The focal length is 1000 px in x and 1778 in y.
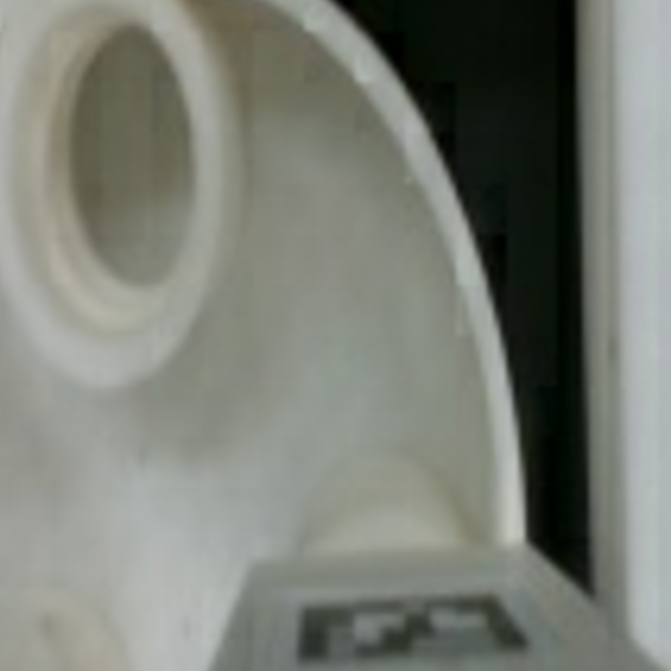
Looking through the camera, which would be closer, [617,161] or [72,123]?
[617,161]

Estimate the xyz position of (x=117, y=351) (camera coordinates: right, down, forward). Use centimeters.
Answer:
(-3.0, 0.1, 13.9)

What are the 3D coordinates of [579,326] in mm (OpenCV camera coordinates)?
(39, -1, 161)

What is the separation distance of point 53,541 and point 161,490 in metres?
0.017

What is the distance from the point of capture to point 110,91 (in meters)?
0.153

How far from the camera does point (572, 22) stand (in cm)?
15.6

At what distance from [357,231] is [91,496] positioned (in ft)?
0.154

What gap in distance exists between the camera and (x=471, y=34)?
15.7 centimetres

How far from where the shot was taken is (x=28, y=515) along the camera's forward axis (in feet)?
0.501

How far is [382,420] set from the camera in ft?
0.493

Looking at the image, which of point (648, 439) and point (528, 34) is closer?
point (648, 439)

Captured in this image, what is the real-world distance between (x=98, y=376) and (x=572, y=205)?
0.075 metres

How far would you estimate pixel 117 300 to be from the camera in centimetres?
14.8

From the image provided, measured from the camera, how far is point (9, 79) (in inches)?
5.29

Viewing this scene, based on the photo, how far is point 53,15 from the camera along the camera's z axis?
0.133 m

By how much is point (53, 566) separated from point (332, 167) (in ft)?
0.179

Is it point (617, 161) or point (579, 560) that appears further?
point (579, 560)

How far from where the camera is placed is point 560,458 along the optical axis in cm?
16.3

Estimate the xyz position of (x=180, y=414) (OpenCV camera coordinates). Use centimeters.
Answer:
(-2.4, 0.7, 15.5)

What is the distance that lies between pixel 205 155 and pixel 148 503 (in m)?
0.035
